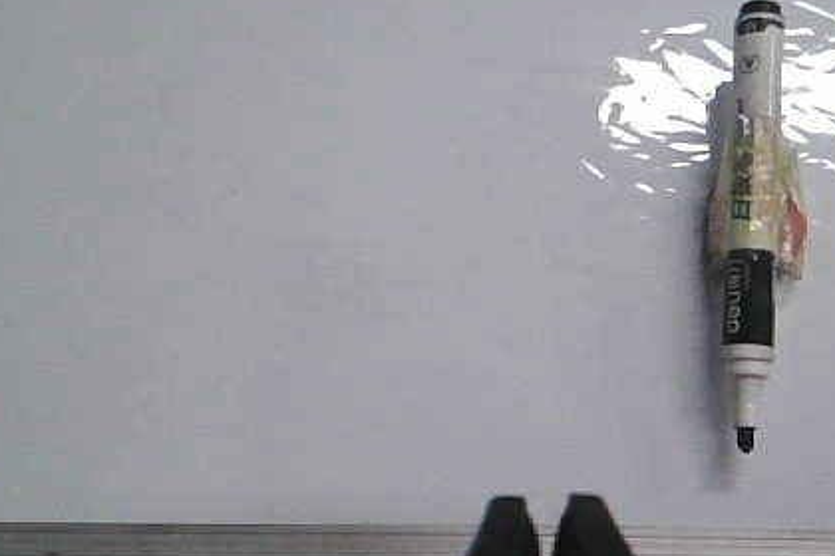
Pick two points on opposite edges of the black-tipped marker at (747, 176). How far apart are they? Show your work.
Actual span ≈ 13.6 cm
Opposite edges: (744, 451), (750, 1)
Apparent span = √((750 − 744)² + (451 − 1)²) = 450 px
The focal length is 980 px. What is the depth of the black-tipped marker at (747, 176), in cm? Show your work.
Depth = focal length × actual span ÷ apparent span = 980 × 13.6 ÷ 450 = 29.6 cm
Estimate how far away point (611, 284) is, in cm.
30.6
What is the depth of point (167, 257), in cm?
30.6
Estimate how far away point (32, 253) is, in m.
0.305
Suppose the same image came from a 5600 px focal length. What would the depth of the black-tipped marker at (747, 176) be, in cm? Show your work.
Depth = focal length × actual span ÷ apparent span = 5600 × 13.6 ÷ 450 = 169.2 cm
